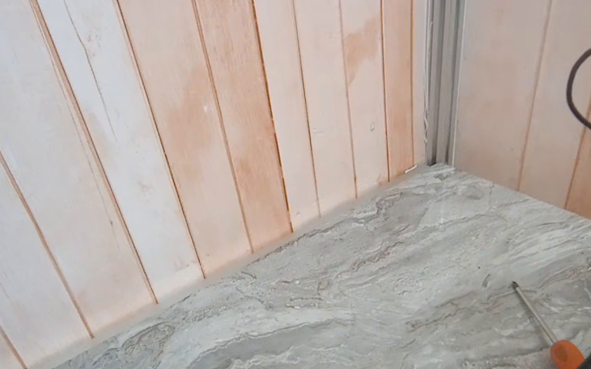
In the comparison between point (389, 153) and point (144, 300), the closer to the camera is point (144, 300).
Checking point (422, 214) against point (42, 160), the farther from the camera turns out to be point (422, 214).
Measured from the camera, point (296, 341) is forty-four centimetres away.
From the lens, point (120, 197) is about fifty-one centimetres away.
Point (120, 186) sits fifty-one centimetres from the camera.
